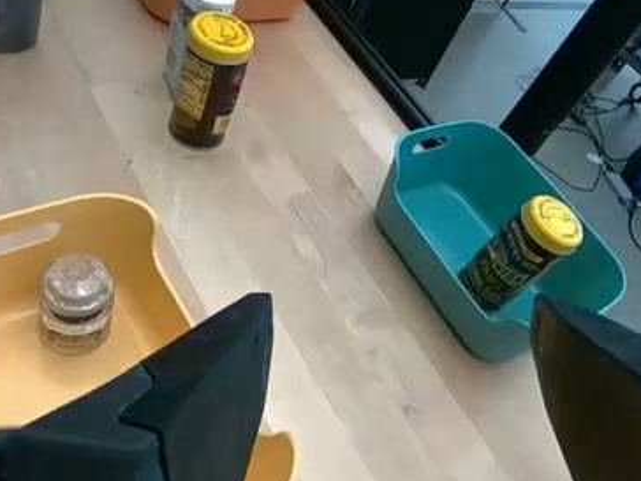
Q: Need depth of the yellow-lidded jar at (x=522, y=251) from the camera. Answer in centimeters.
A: about 43.2 centimeters
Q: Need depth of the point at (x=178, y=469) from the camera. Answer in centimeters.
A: about 6.5 centimeters
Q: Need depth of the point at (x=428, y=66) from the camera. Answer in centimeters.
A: about 218.9 centimeters
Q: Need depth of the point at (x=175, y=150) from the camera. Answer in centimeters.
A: about 48.6 centimeters
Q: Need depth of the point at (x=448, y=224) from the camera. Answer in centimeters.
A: about 54.1 centimeters
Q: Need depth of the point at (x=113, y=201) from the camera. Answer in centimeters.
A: about 34.1 centimeters
